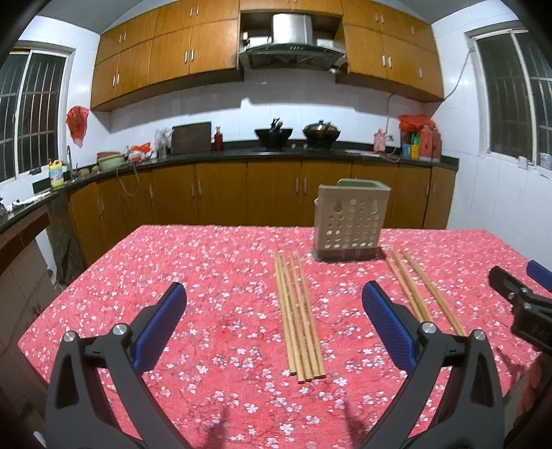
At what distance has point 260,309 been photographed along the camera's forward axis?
27.3cm

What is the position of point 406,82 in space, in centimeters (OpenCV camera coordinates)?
(118.5, -129.5, 131.1)

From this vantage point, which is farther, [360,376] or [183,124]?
[183,124]

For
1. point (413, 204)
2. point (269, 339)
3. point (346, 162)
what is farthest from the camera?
point (413, 204)

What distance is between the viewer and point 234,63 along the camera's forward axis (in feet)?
4.218

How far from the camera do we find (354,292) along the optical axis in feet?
0.983

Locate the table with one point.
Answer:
(207,276)

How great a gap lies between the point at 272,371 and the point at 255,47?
1.808 meters

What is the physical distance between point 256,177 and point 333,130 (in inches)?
28.47

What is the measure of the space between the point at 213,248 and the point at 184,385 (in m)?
0.304

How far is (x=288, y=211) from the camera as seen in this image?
1.548 meters

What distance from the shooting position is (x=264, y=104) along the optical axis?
1743mm

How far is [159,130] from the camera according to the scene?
1.683m

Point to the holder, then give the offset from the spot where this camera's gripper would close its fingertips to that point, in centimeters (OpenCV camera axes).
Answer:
(350,221), offset (13.3, -4.1, 22.7)

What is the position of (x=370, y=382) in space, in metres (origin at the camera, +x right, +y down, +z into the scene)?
(0.098, 0.162, 0.157)

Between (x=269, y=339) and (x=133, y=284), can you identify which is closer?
(x=269, y=339)

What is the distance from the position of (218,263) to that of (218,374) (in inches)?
9.04

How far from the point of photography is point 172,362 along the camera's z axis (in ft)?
0.588

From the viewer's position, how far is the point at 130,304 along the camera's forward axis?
0.837 ft
